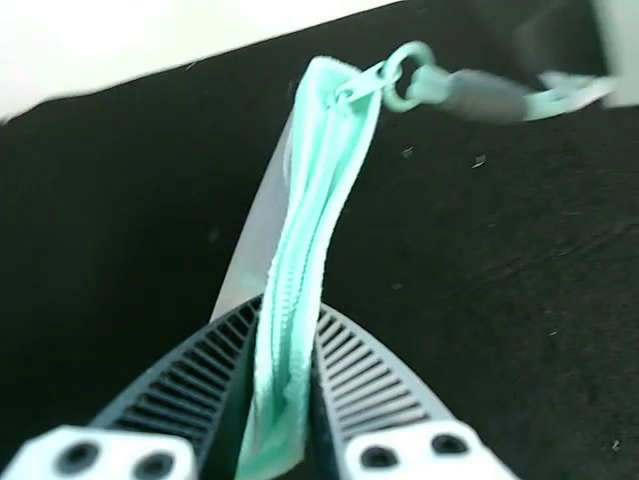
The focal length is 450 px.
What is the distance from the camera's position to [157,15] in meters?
0.34

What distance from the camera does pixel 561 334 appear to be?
0.25 metres

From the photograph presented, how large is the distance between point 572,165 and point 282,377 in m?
0.24

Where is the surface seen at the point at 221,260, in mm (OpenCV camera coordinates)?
(-61, 14, 282)

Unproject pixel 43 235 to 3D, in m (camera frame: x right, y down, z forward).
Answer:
(-0.181, -0.002, 0.298)

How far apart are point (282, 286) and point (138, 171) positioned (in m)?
0.23

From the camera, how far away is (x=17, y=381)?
0.27 metres

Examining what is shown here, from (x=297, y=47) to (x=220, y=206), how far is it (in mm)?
127

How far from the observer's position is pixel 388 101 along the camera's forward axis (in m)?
0.30

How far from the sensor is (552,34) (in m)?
0.30

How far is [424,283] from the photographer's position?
26.7 centimetres

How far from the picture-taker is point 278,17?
32.6cm

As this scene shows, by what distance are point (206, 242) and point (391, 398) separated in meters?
0.21

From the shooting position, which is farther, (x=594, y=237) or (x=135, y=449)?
(x=594, y=237)

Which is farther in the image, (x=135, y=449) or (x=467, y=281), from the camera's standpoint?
(x=467, y=281)

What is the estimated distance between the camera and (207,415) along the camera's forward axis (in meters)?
0.09

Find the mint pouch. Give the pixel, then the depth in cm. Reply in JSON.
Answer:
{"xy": [301, 251], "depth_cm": 12.0}
